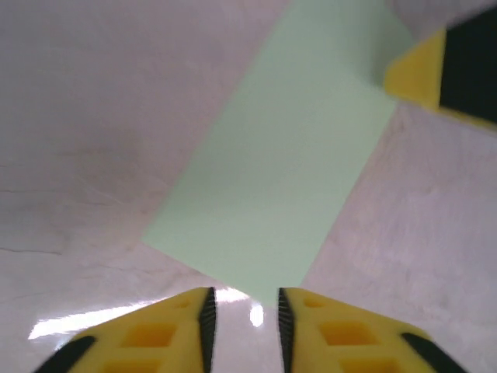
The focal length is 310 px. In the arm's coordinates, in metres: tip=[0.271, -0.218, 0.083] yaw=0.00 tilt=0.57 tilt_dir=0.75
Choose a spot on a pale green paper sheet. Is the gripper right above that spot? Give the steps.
Pale green paper sheet: pixel (247, 217)
Going straight down, the gripper lands at: (188, 249)
Gap right in the image ≈ 0.031 m
Gap up in the image ≈ 0.014 m
Image right, in the arm's axes = (cos(yaw), sin(yaw)) = (cos(0.00), sin(0.00)) = (1.000, 0.000)
Image up, in the arm's axes = (-sin(yaw), cos(yaw)) = (0.000, 1.000)
Move = gap right × image right + gap up × image up = 0.031 × (1.000, 0.000) + 0.014 × (0.000, 1.000) = (0.031, 0.014) m
Goal = tip + move = (0.271, -0.218) + (0.031, 0.014) = (0.302, -0.204) m
Length of the move = √(0.031² + 0.014²) = 0.034 m
Lined up (within 0.02 m)? 0.034 ≥ 0.02, so no
